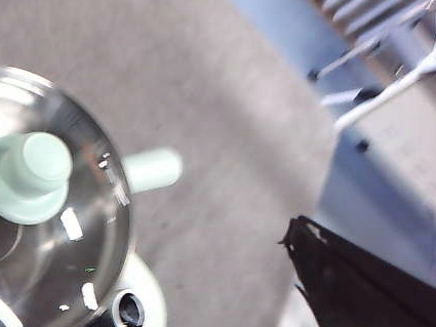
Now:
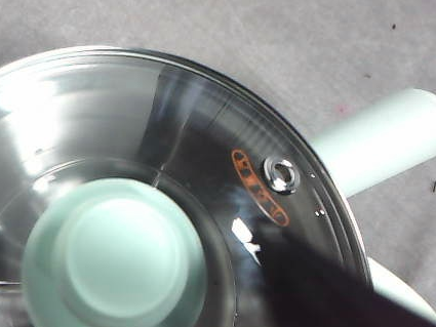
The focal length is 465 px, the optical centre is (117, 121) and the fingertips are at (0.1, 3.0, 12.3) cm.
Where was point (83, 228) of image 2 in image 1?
[31, 141]
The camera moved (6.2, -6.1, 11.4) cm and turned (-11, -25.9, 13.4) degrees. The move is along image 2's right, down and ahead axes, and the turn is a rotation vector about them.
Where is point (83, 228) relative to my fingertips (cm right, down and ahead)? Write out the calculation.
In image 1: (31, 141)
Lens distortion: small
Without the rotation = (31, 141) rotated by (11, 25.9, -13.4) degrees = (240, 45)
Disparity in y = 45 - 228 = -183 px
Pixels from centre = 45 - 121 = -76 px
Depth = (focal length * move down - pixels from centre * move ahead) / disparity = (465 * (-6.1) - (-76) * 11.4) / (-183) = (-2836.5 - (-866.4)) / (-183) = -1970.1 / (-183) = 10.8 cm
Right of the camera = (x - centre x) * depth / focal length = (83 - 117) * 10.8 / 465 = -0.8 cm
Down from the camera = (y - centre y) * depth / focal length = (228 - 121) * 10.8 / 465 = 2.5 cm
Offset = (right, down, depth) - fingertips = (-0.8, 2.5, 10.8) - (0.1, 3.0, 12.3) = (-0.9, -0.5, -1.5) cm
Between the fingers? yes
